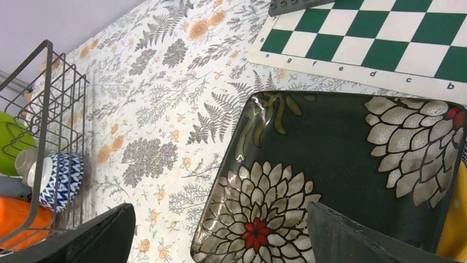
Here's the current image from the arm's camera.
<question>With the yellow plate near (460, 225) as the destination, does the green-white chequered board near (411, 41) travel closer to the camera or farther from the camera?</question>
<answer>Closer</answer>
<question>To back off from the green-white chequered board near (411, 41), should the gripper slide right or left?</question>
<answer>Left</answer>
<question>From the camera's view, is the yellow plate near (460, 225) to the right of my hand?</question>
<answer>Yes</answer>
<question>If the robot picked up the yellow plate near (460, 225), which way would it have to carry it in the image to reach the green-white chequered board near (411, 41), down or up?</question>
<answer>Up</answer>
